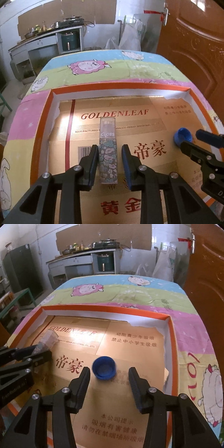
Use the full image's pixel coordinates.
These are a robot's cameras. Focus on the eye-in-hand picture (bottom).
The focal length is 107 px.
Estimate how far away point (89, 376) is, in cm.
11.3
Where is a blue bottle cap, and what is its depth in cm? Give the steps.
Location: (104, 368)
Edges: (103, 356), (105, 380)
Size in the image = sqrt((105 - 103)**2 + (380 - 356)**2) = 24 px
Real size ~ 3.1 cm
Depth = focal length * real size / size in the image = 107 * 3.1 / 24 = 13.8 cm
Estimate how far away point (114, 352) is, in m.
0.160
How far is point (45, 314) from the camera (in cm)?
24.1
